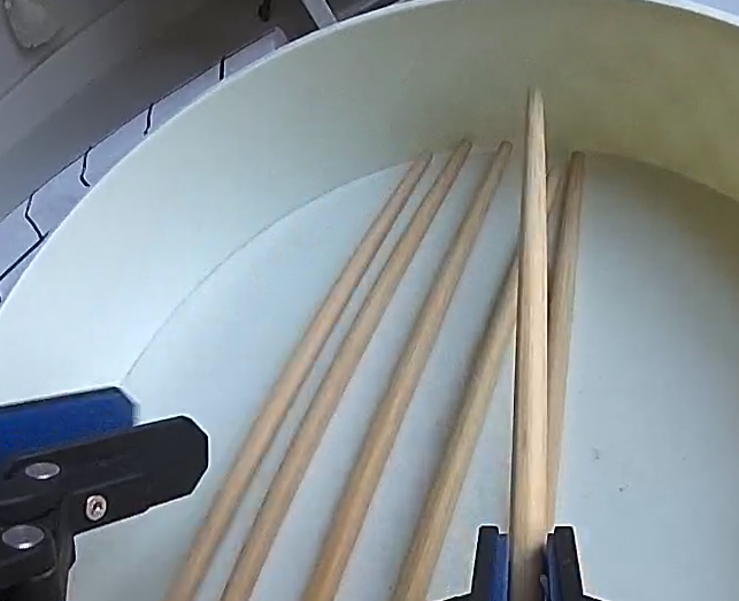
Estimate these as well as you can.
dist the surface at (114, 217) to the surface at (594, 208) (centimeters): 15.9
the surface at (594, 208) depth (centimeters): 20.1
3D distance between the surface at (264, 83) and the surface at (576, 154) (centimeters): 10.4
Euclidean distance the surface at (115, 376) to the surface at (667, 141) (centimeters): 20.5
shallower of the surface at (264, 83) and the surface at (377, 580): surface at (377, 580)
farther target (the surface at (115, 376), the surface at (576, 154)): surface at (115, 376)
range to the surface at (667, 141) (centimeters): 19.0
